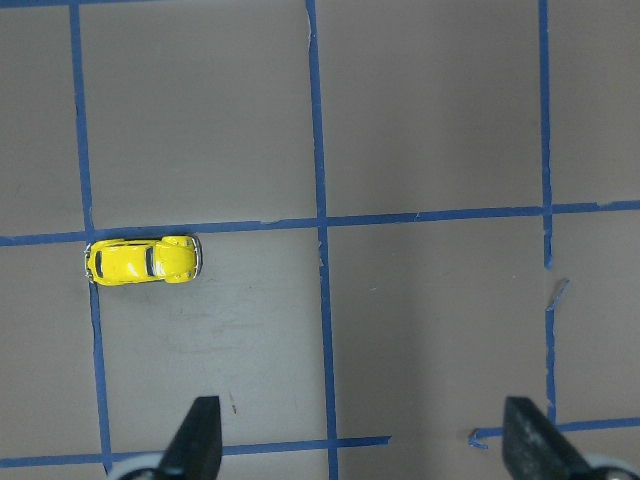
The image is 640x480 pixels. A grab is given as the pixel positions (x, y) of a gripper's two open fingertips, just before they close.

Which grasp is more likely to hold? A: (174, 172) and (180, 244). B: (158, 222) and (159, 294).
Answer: B

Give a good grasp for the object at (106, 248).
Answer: [[140, 230], [143, 291]]

